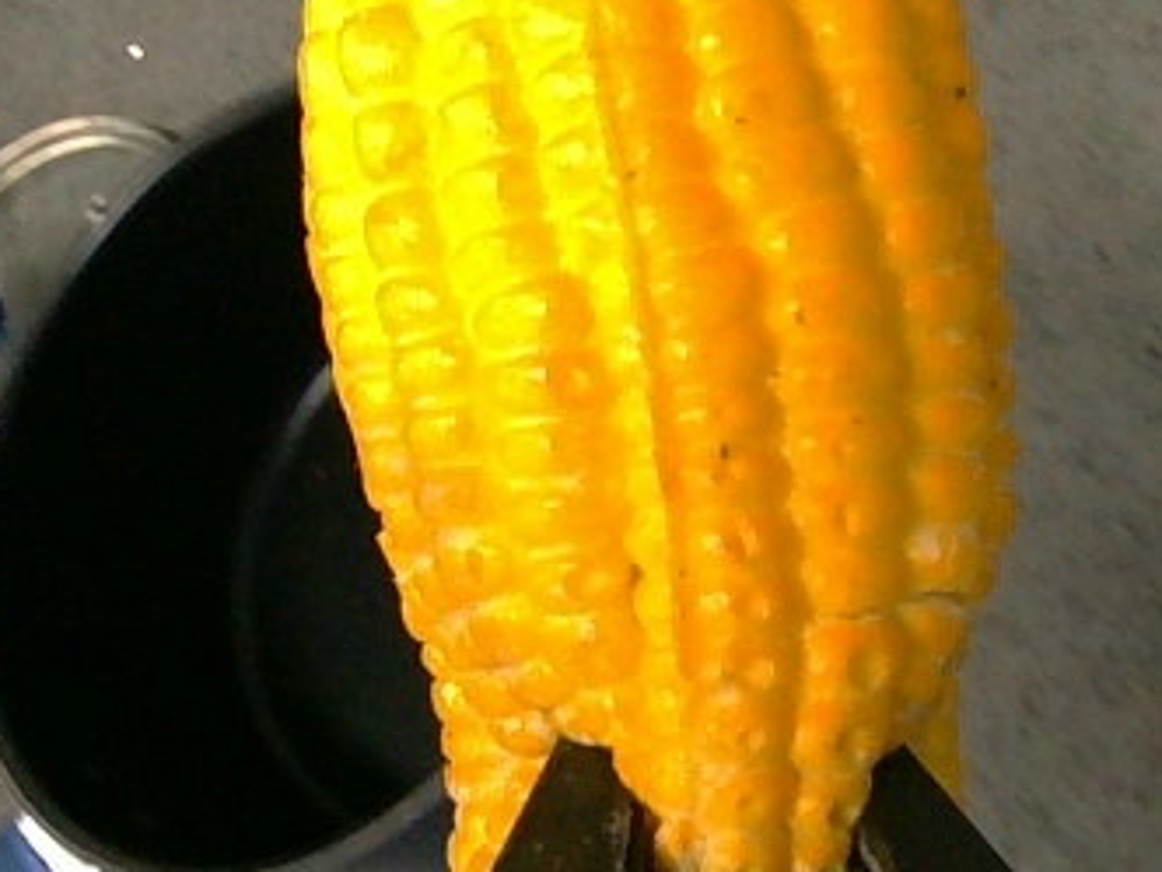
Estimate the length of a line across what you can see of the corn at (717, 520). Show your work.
True size ≈ 4.1 cm
Edge pixels: (393, 566), (1007, 480)
Apparent size = √((1007 − 393)² + (566 − 480)²) = 620 px
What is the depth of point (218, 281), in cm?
34.4
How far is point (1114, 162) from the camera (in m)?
0.297
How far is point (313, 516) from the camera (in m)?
0.365
